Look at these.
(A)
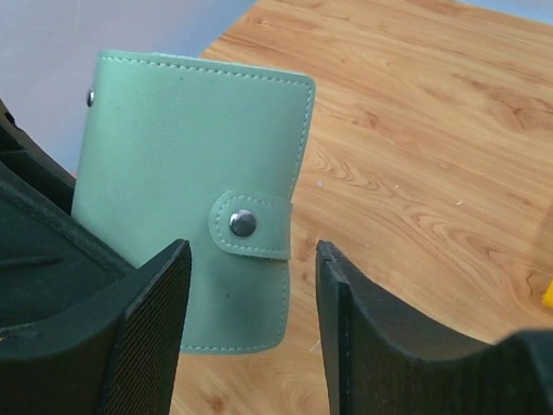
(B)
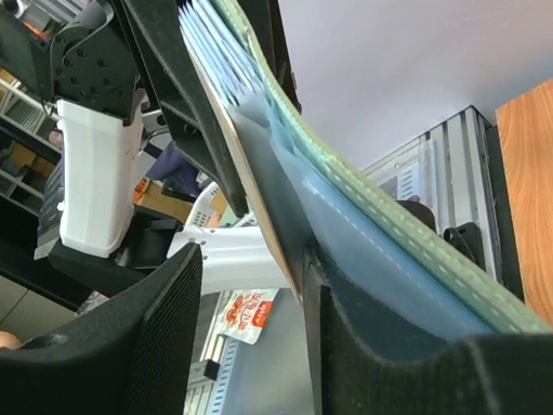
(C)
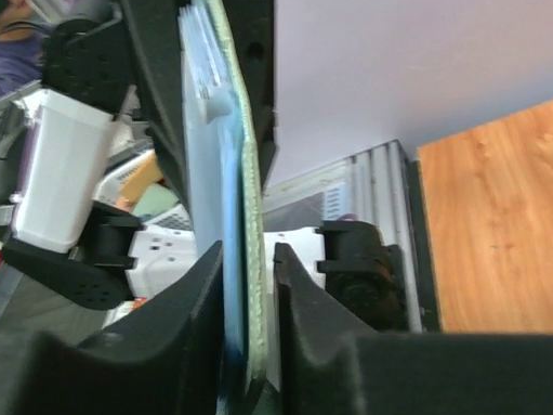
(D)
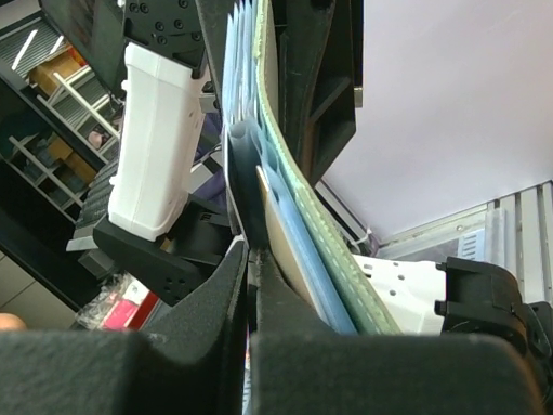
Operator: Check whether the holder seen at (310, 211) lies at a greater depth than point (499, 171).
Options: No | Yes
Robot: No
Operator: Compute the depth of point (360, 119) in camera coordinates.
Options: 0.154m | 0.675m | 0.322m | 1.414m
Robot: 0.675m
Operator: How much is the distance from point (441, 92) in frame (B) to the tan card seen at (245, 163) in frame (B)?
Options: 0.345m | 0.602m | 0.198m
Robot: 0.602m
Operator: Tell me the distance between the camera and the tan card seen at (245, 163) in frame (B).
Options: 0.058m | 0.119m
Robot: 0.119m
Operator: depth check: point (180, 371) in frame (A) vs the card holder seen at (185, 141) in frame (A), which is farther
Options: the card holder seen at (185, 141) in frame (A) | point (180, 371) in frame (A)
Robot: point (180, 371) in frame (A)
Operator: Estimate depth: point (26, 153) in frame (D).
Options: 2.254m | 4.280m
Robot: 4.280m
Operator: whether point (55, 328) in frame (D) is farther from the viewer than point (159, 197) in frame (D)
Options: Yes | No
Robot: Yes
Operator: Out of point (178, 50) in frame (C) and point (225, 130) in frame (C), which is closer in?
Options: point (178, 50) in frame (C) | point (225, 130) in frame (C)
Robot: point (225, 130) in frame (C)
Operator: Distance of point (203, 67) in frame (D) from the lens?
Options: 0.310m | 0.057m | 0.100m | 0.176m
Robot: 0.310m
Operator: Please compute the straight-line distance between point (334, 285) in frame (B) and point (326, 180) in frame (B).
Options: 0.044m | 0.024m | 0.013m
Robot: 0.024m
